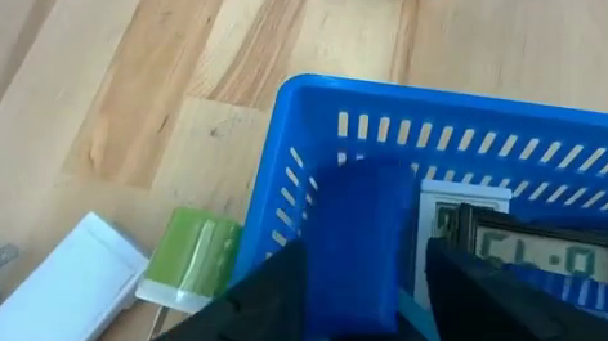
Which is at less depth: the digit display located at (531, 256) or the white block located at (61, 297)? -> the digit display
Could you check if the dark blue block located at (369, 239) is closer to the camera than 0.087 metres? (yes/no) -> no
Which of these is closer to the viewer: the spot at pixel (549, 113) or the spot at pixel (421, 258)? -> the spot at pixel (549, 113)
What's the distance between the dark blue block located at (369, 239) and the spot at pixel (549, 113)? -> about 0.07 metres
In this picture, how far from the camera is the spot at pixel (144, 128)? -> about 0.20 metres
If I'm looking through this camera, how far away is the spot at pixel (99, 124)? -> about 0.20 metres
